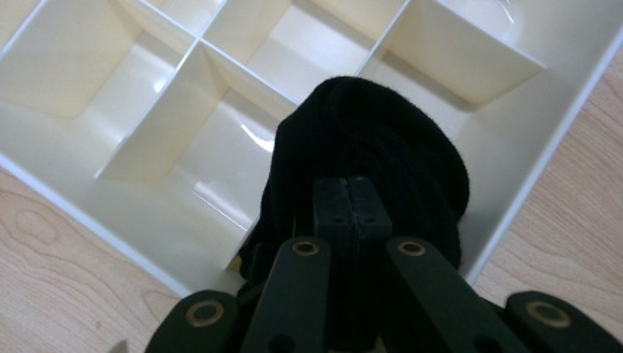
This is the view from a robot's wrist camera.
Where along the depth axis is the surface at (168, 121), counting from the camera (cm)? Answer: 13.1 cm
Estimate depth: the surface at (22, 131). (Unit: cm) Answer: 11.6 cm
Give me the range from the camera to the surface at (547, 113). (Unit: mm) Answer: 96 mm
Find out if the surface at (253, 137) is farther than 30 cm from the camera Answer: no
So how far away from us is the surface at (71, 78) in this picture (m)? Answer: 0.147 m
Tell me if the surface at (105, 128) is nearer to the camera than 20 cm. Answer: yes
